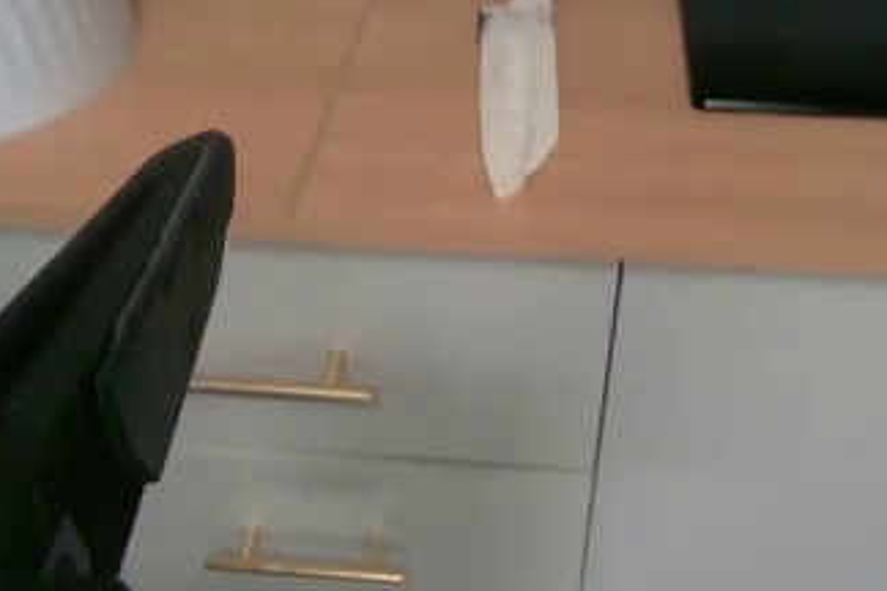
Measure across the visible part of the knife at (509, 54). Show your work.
Physical span ≈ 4.2 cm
Opposite edges: (479, 54), (556, 55)
Span in pixels = √((556 − 479)² + (55 − 54)²) = 77 px
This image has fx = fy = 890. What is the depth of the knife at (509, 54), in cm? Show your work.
Depth = focal length × physical span ÷ span in pixels = 890 × 4.2 ÷ 77 = 48.5 cm
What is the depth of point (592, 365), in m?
0.49
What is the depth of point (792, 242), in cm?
40.7
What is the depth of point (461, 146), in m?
0.45
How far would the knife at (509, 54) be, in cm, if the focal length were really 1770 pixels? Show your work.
Depth = focal length × physical span ÷ span in pixels = 1770 × 4.2 ÷ 77 = 96.5 cm
